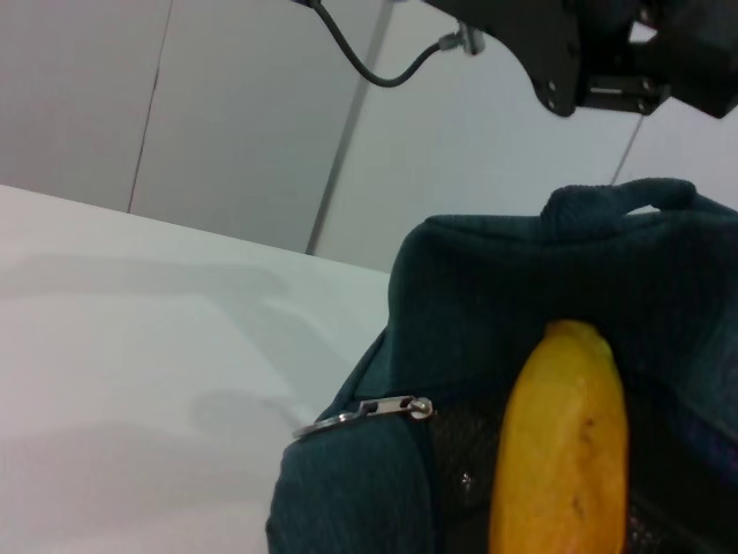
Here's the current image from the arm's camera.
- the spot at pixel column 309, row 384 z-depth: 465 mm
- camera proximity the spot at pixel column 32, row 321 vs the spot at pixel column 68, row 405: the spot at pixel column 68, row 405
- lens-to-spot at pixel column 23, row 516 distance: 286 mm
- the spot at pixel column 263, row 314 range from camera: 536 mm
